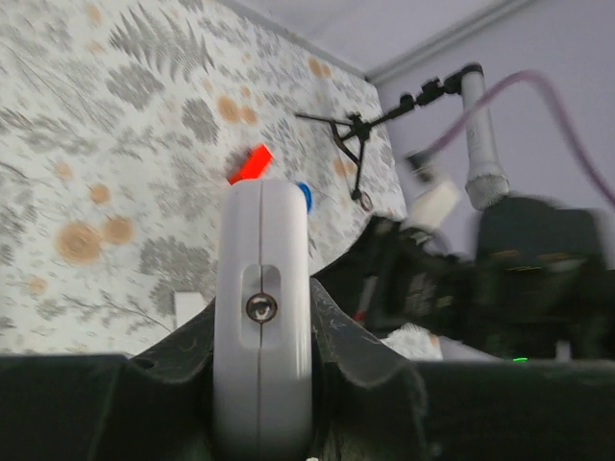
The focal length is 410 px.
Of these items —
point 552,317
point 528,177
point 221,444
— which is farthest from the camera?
point 528,177

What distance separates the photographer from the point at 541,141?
2.665 feet

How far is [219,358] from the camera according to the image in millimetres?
73

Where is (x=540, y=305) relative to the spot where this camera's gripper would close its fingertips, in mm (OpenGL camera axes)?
(146, -23, -97)

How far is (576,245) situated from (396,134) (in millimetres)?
812

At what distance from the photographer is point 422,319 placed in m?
0.305

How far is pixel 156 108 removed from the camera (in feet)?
1.545

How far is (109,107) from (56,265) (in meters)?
0.179

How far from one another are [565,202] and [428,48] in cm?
43.0

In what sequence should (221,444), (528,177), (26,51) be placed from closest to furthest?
(221,444)
(26,51)
(528,177)

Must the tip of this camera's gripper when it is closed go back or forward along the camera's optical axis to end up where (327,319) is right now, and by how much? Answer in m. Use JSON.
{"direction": "back", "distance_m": 0.047}

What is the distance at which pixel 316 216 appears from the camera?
0.664 meters

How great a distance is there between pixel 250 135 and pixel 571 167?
0.598 meters

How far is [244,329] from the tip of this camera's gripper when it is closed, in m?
0.075

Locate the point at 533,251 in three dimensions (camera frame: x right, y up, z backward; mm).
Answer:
(118, -11, -222)

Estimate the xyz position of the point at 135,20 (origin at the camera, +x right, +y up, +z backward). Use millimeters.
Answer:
(-205, 250, -480)

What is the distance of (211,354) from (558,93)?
2.988ft

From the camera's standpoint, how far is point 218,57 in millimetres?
580

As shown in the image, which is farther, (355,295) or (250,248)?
(355,295)

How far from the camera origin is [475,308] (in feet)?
0.881

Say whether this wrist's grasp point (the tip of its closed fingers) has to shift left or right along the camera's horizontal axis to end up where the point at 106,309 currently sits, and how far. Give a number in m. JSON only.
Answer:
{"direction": "left", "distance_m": 0.173}

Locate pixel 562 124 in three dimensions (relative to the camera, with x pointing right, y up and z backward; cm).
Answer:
(47.2, 19.7, -79.3)

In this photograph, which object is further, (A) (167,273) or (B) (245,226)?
(A) (167,273)

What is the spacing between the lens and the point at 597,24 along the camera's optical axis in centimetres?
76.3

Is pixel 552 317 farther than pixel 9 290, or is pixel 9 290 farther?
pixel 9 290

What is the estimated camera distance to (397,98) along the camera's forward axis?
99.1cm

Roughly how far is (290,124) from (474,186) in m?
0.306
